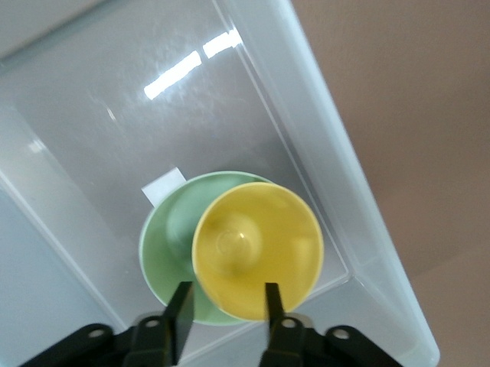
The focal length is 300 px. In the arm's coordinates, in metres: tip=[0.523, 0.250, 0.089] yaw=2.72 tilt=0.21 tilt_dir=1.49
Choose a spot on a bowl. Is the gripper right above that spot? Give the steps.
Bowl: pixel (164, 245)
Spot straight below the gripper: (227, 238)
Error right in the picture ~ -0.051 m
Error up in the picture ~ -0.006 m
Picture right, in the arm's axes = (cos(yaw), sin(yaw)) = (cos(2.72), sin(2.72)) = (-0.912, 0.409)
Picture up, in the arm's axes = (-sin(yaw), cos(yaw)) = (-0.409, -0.912)
Move = error right * picture right + error up * picture up = -0.051 * (-0.912, 0.409) + (-0.006) * (-0.409, -0.912) = (0.049, -0.015) m
Target = tip + move = (0.523, 0.250) + (0.049, -0.015) = (0.572, 0.235) m
Distance to move = sqrt(0.049**2 + (-0.015)**2) = 0.051 m
Lined up (within 0.02 m)? 0.051 >= 0.02, so no
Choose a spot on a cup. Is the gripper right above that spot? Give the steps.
Cup: pixel (256, 251)
Spot straight below the gripper: (227, 238)
Error right in the picture ~ 0.023 m
Error up in the picture ~ -0.008 m
Picture right, in the arm's axes = (cos(yaw), sin(yaw)) = (cos(2.72), sin(2.72)) = (-0.912, 0.409)
Picture up, in the arm's axes = (-sin(yaw), cos(yaw)) = (-0.409, -0.912)
Move = error right * picture right + error up * picture up = 0.023 * (-0.912, 0.409) + (-0.008) * (-0.409, -0.912) = (-0.018, 0.017) m
Target = tip + move = (0.523, 0.250) + (-0.018, 0.017) = (0.505, 0.267) m
Distance to move = sqrt((-0.018)**2 + 0.017**2) = 0.025 m
Lined up (within 0.02 m)? 0.025 >= 0.02, so no
